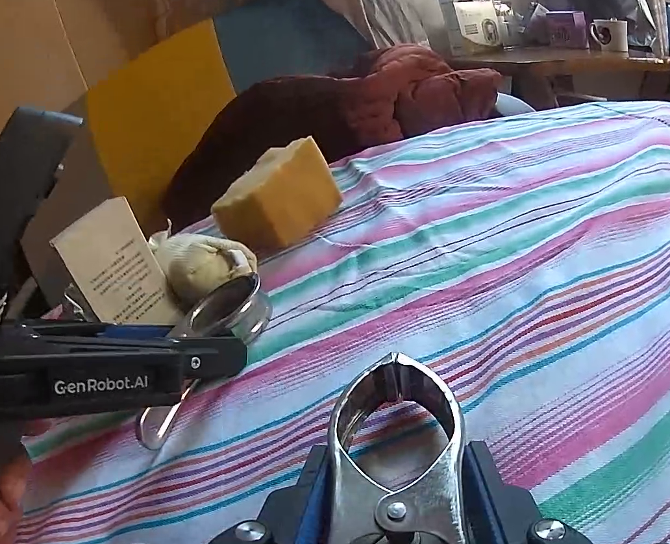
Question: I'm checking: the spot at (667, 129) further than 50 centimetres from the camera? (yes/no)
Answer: No

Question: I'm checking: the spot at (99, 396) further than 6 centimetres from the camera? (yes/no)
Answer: Yes

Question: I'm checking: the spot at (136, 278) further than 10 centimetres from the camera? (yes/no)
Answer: Yes

